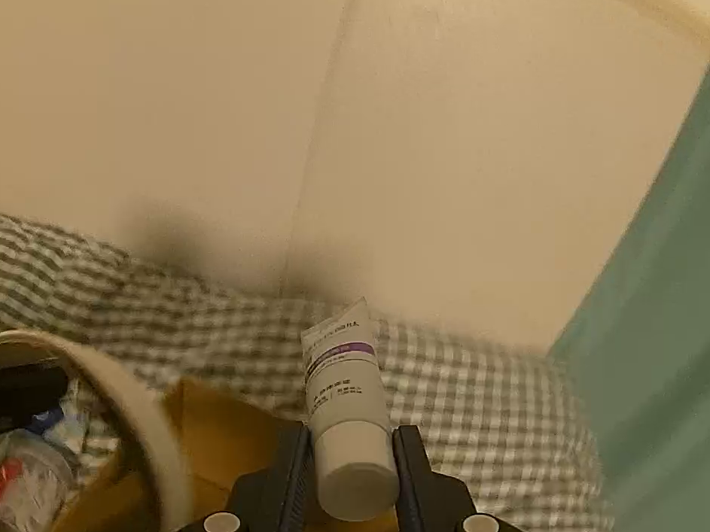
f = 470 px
**Measure the width of the item @ (x=345, y=406) from the image. In meters, please. Leave out the unit.**
0.024

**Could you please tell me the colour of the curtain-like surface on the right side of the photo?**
Teal green

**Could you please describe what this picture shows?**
A gripper with two dark fingers holds a white squeeze tube with a purple band, in front of a checked cloth and a plain pale wall, with a brown box-like item below and a teal surface on the right.

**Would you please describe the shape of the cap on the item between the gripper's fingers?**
The cap is a short, rounded cylinder.

**Estimate the camera's range to the item @ (x=345, y=406). In meters, please. Leave out the unit.**
0.128

